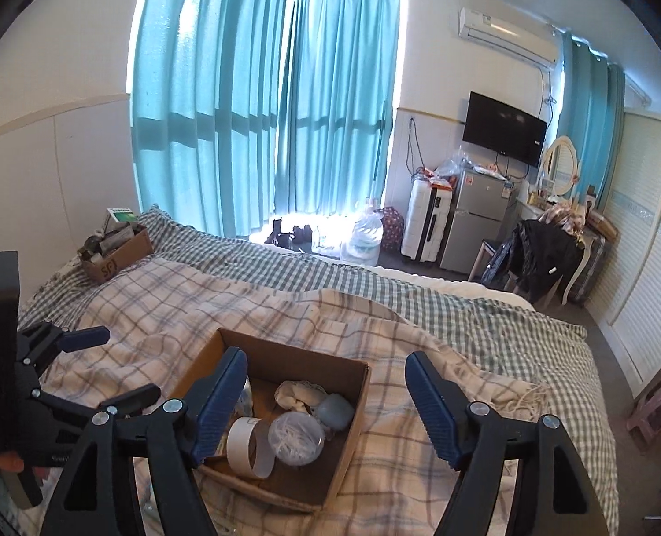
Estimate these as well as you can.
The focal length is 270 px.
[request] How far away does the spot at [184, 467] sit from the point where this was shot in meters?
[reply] 0.05
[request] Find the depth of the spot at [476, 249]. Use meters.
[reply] 1.85
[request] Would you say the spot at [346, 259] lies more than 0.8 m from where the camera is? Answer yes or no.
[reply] Yes.
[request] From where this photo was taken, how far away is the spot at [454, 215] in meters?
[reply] 1.79
